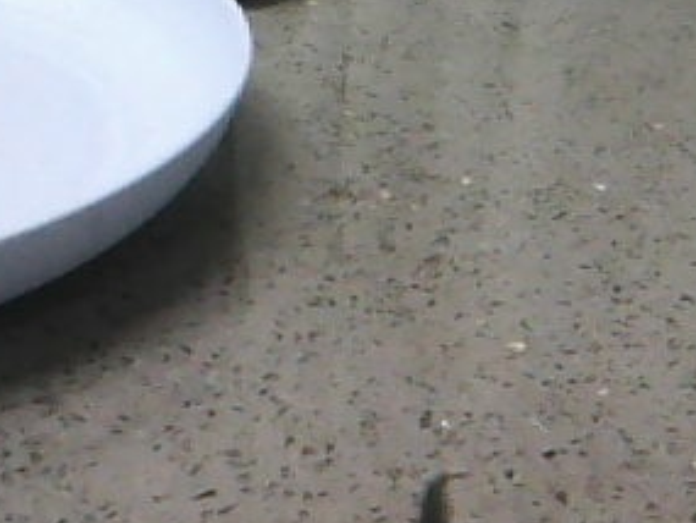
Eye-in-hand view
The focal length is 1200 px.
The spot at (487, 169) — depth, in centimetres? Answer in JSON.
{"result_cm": 31.0}
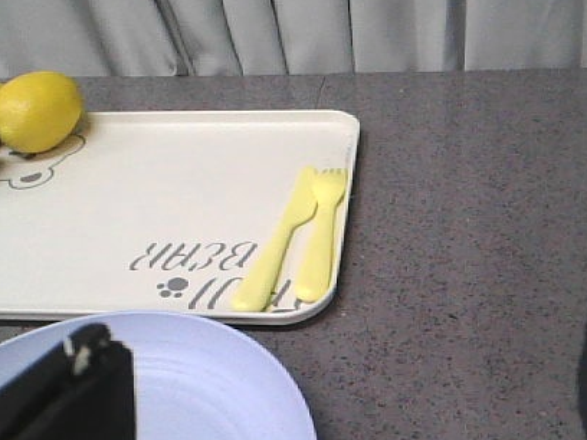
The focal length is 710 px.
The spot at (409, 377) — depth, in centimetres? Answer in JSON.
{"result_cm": 39.2}
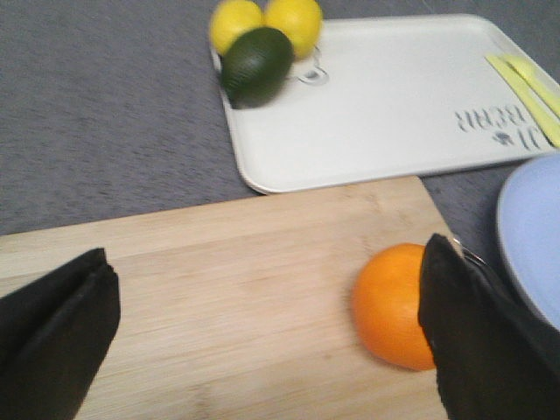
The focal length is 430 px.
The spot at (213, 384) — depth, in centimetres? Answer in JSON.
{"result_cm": 25.1}
